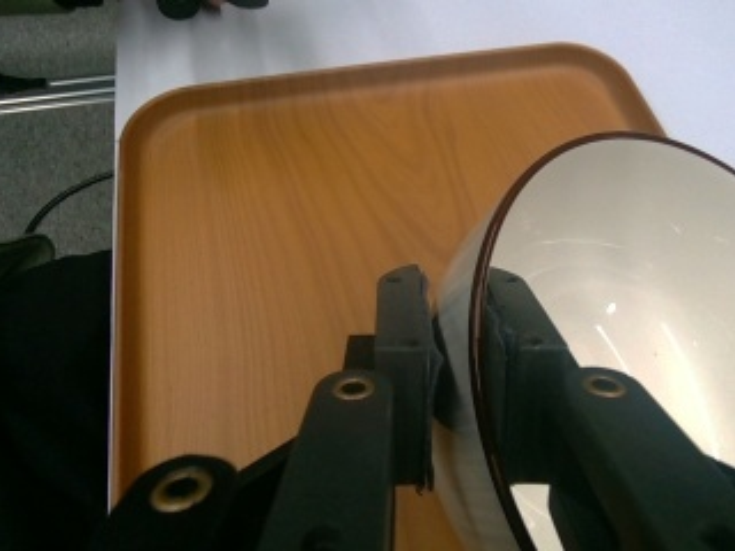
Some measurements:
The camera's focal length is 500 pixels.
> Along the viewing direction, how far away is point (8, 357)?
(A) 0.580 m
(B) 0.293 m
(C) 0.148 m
B
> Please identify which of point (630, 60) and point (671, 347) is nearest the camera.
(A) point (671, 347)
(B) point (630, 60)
A
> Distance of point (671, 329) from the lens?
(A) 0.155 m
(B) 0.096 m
A
